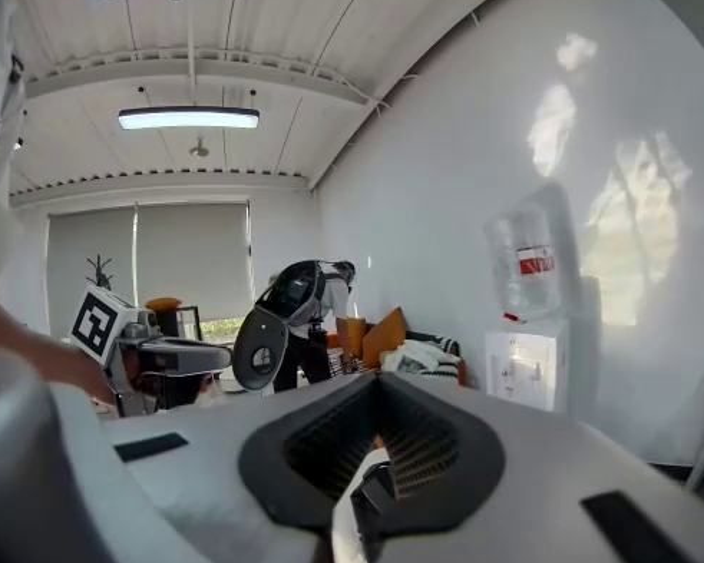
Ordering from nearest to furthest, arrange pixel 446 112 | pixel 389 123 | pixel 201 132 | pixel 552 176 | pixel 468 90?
pixel 552 176
pixel 468 90
pixel 446 112
pixel 389 123
pixel 201 132

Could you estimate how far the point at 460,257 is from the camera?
1.18 metres

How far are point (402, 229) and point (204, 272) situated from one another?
2.73m

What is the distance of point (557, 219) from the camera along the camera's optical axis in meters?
0.67

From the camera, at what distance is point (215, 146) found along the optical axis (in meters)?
2.15

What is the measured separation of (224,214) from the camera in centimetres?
295.4

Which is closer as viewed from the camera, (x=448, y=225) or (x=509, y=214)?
(x=509, y=214)

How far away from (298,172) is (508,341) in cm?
334.7

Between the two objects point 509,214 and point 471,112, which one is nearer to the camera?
point 509,214

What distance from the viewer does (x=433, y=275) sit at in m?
1.39

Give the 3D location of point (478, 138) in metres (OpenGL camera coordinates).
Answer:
(0.680, 0.800, -0.938)

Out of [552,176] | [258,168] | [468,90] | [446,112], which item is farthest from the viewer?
[258,168]

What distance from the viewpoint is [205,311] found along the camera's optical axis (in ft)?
9.19

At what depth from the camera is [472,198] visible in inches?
41.29

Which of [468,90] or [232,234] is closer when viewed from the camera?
[468,90]

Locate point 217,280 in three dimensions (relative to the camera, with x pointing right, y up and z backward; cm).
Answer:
(-188.7, 0.3, -288.5)

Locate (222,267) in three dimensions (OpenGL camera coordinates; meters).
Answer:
(-1.822, 0.182, -2.920)

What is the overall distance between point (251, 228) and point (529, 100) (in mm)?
3263

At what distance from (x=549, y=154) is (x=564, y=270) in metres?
0.53

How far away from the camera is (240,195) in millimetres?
2916

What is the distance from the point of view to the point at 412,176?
4.781 ft

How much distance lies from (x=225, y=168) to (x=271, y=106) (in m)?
1.34

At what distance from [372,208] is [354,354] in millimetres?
1403
